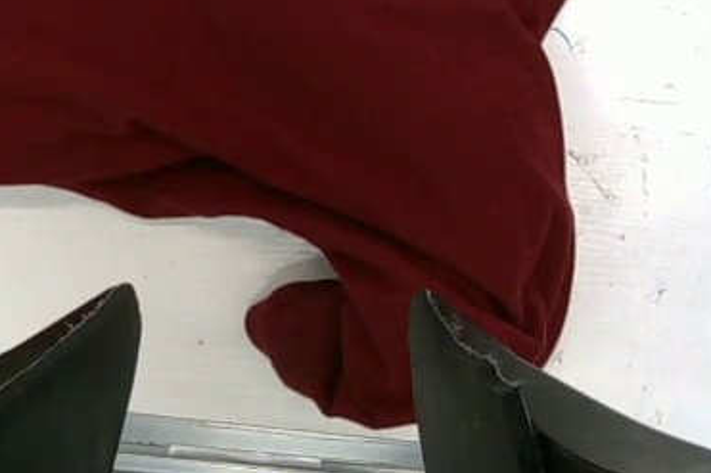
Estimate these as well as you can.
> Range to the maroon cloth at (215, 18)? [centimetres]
It's 26.5 cm away.
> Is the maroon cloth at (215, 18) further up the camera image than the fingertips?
Yes.
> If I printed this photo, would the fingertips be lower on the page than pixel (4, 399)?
No.
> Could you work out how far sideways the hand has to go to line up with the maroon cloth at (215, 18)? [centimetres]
About 2.6 cm to the left.
